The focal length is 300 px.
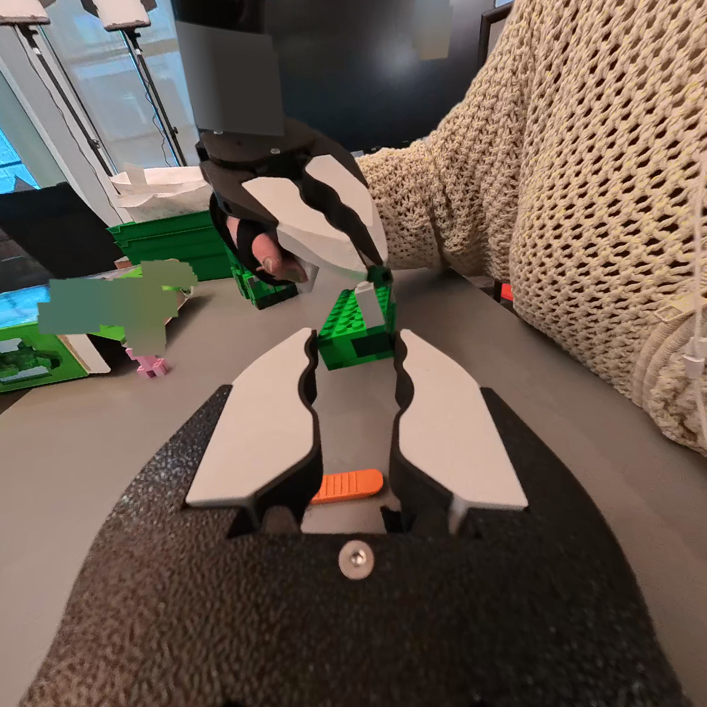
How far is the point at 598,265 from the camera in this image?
169 millimetres

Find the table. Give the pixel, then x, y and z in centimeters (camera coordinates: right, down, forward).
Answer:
(199, 368), at (-17.2, 1.7, 33.1)

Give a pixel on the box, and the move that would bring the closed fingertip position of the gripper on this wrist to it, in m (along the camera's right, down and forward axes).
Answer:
(34, 355), offset (-0.360, 0.012, 0.191)

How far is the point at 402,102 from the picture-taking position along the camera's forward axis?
238.4cm

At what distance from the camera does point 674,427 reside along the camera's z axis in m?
0.162

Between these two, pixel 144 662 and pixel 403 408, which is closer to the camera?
pixel 144 662

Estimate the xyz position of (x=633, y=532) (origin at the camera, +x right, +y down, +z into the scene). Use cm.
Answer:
(13.1, 8.3, 13.8)

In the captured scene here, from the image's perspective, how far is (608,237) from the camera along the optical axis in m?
0.161

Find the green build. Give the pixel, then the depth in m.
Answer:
(357, 333), 0.126 m

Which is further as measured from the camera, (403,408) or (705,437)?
(705,437)

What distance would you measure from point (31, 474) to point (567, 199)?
43.9 centimetres

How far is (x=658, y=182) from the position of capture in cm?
13.8

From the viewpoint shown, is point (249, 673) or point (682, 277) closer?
point (249, 673)

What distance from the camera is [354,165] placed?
0.196 meters

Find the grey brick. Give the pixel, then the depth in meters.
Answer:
(367, 306), 0.120 meters

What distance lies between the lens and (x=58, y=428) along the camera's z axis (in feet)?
0.930

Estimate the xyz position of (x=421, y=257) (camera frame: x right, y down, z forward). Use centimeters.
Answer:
(8.1, -11.6, 35.7)

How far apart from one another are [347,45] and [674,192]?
299.2 centimetres

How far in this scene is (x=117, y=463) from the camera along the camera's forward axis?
9.13 inches

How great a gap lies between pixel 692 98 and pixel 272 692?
233mm

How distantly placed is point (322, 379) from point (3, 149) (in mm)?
5083

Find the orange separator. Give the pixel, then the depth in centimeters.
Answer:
(350, 484), 17.7 centimeters
